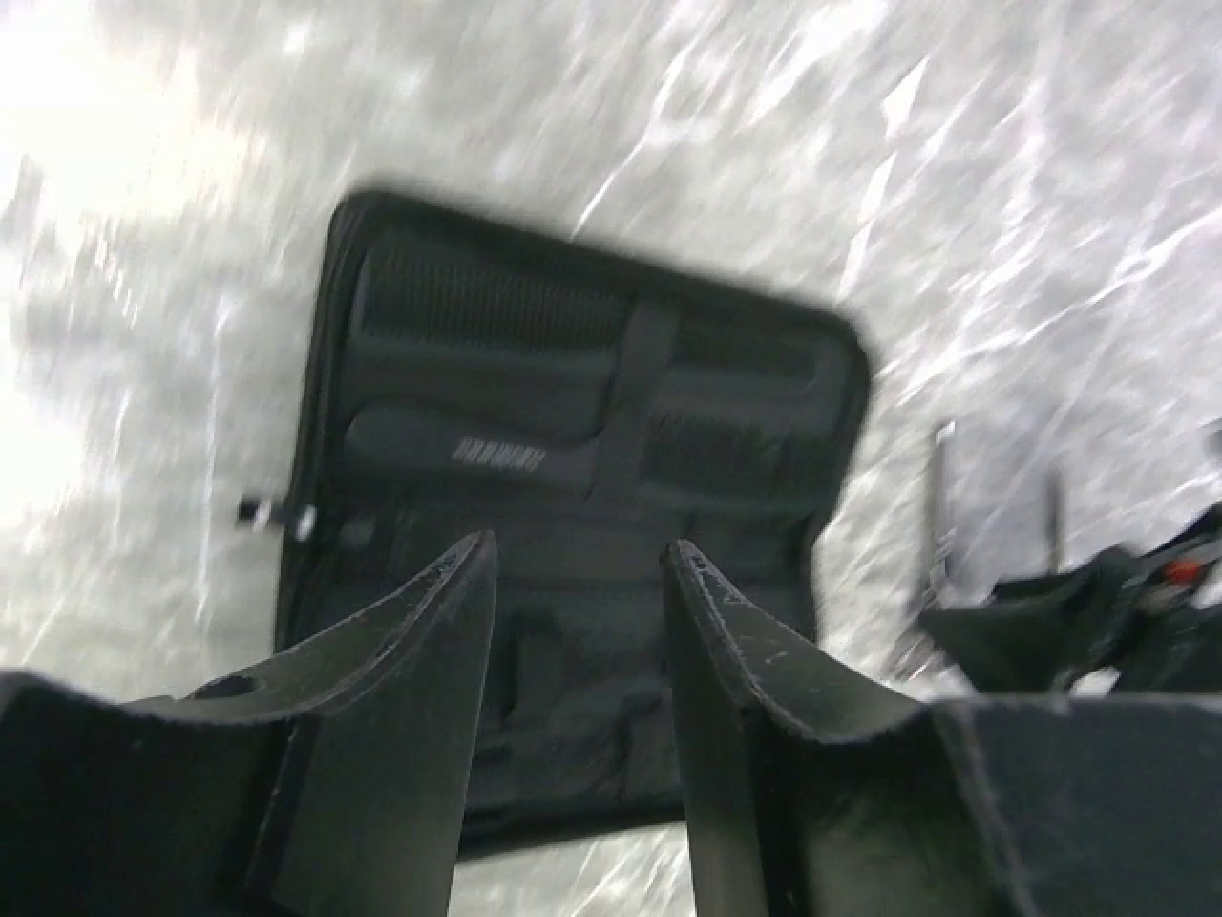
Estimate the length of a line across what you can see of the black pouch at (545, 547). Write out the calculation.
Actual size ≈ 20.5 cm
Opposite edges: (476, 853), (612, 255)
Size in the image = √((612 - 476)² + (853 - 255)²) = 613 px
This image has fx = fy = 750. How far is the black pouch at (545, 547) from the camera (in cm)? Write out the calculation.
Distance from the camera = focal length · actual size / size in the image = 750 · 20.5 / 613 = 25.1 cm
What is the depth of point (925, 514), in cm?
38.0
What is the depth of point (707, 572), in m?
0.121
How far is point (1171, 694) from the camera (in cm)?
28.0
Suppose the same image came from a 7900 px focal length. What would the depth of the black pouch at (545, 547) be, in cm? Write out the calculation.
Distance from the camera = focal length · actual size / size in the image = 7900 · 20.5 / 613 = 264.2 cm
